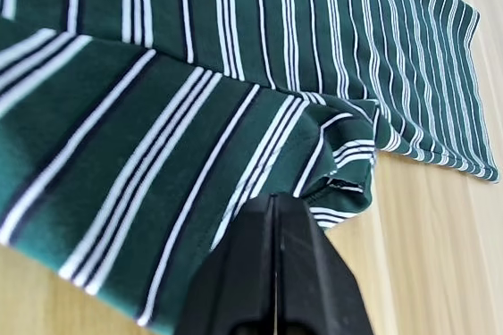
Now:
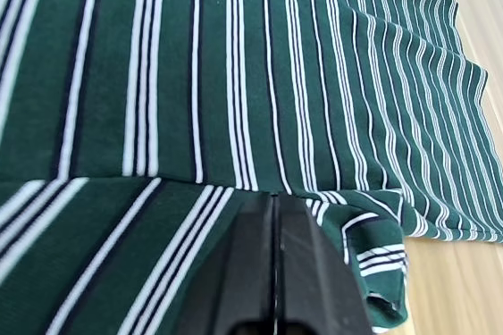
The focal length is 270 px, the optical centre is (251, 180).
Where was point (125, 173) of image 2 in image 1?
[124, 39]
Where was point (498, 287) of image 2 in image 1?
[465, 210]
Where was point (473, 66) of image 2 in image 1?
[466, 7]
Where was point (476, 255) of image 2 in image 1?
[446, 180]
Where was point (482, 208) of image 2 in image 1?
[457, 140]
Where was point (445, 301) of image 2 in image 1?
[411, 210]
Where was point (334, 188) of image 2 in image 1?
[316, 91]
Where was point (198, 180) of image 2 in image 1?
[189, 60]
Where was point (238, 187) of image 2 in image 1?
[226, 74]
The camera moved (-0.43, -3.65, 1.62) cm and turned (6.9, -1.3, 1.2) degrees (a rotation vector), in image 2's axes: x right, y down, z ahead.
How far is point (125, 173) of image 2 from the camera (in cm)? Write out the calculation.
In image 1: (124, 39)
Lens distortion: small
Without the rotation = (124, 39) rotated by (-6.9, 1.3, -1.2) degrees = (135, 82)
Parallax in y = 82 - 173 = -91 px
Pixels from centre = 82 - 180 = -98 px
Depth = (focal length × move down - pixels from centre × move ahead) / parallax = (270 × (-3.65) - (-98) × 1.62) / (-91) = (-985.5 - (-158.76)) / (-91) = -826.74 / (-91) = 9.1 cm
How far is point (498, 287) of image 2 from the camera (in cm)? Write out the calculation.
In image 1: (465, 210)
Lens distortion: small
Without the rotation = (465, 210) rotated by (-6.9, 1.3, -1.2) degrees = (481, 240)
Parallax in y = 240 - 287 = -47 px
Pixels from centre = 240 - 180 = 60 px
Depth = (focal length × move down - pixels from centre × move ahead) / parallax = (270 × (-3.65) - 60 × 1.62) / (-47) = (-985.5 - 97.2) / (-47) = -1082.7 / (-47) = 23.0 cm
